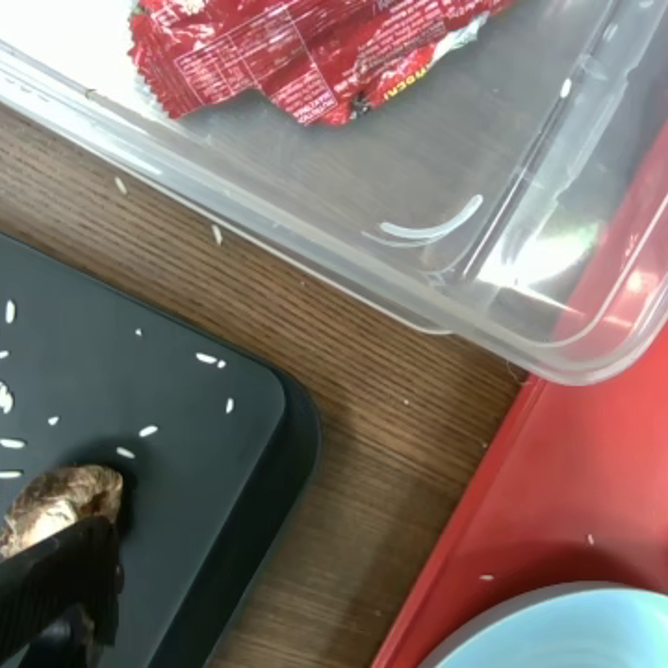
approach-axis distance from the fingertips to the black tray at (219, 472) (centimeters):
10.3
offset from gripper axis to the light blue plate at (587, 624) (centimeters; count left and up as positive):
-7.5, -15.5
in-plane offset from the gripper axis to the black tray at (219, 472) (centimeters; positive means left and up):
7.1, -6.8
